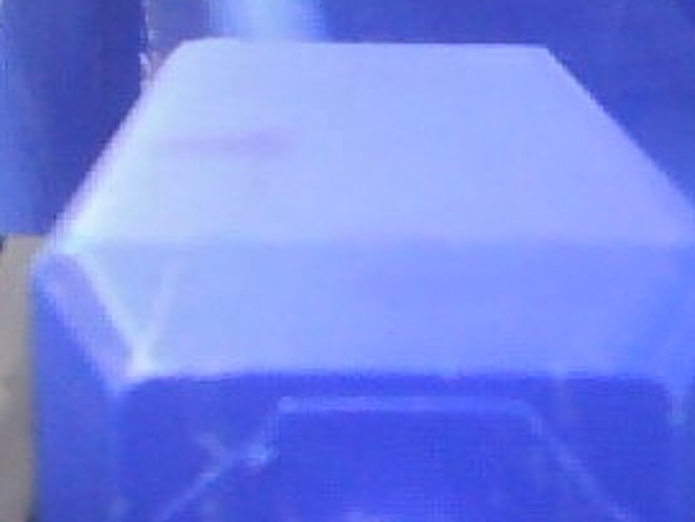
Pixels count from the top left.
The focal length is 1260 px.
real distance the spot at pixel (164, 24) to the spot at pixel (144, 216)	603 millimeters
the spot at pixel (83, 505) camera distance	75 millimeters
d(the spot at pixel (19, 333), the spot at pixel (691, 52))	578 millimeters
range to the spot at pixel (144, 216)	81 millimeters
farther-by the spot at pixel (19, 333) vs the spot at pixel (85, 379)	30 millimeters
greater camera distance (the spot at pixel (8, 142), the spot at pixel (691, 52))	the spot at pixel (691, 52)
sensor-to-spot at pixel (164, 24) distance	666 millimeters
